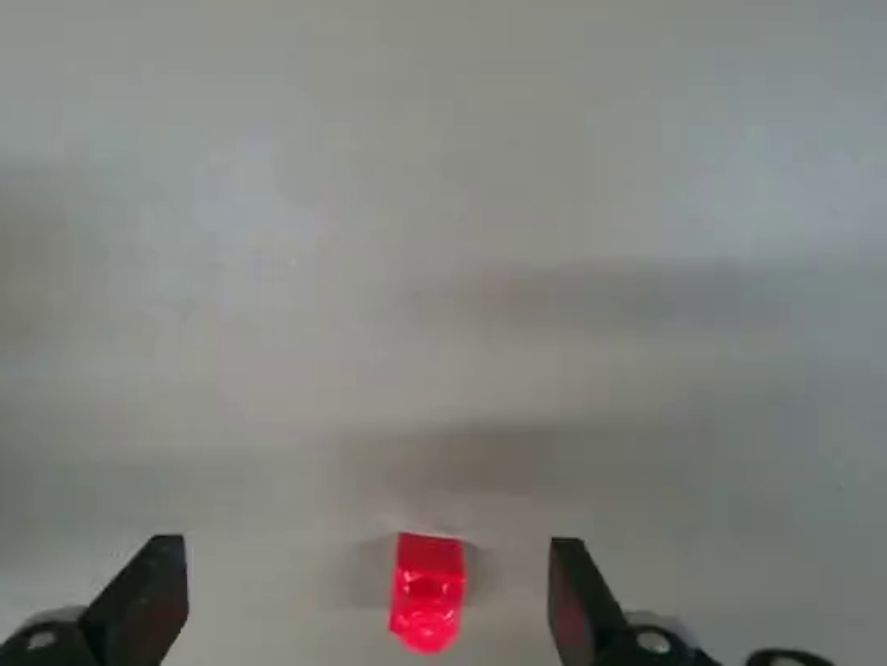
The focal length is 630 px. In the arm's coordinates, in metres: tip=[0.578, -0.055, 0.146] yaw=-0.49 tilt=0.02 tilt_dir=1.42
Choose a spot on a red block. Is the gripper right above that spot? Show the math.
Red block: at (428, 562)
Where the gripper would land: (394, 419)
Gap right in the image ≈ 0.016 m
Gap up in the image ≈ -0.060 m
Image right, in the arm's axes = (cos(yaw), sin(yaw)) = (cos(-0.49), sin(-0.49)) = (0.882, -0.471)
Image up, in the arm's axes = (-sin(yaw), cos(yaw)) = (0.471, 0.882)
Move = gap right × image right + gap up × image up = 0.016 × (0.882, -0.471) + (-0.060) × (0.471, 0.882) = (-0.014, -0.060) m
New position = tip + move = (0.578, -0.055) + (-0.014, -0.060) = (0.564, -0.115) m
Length of the move = √((-0.014)² + (-0.060)²) = 0.062 m
Lined up (within 0.02 m)? 0.062 ≥ 0.02, so no
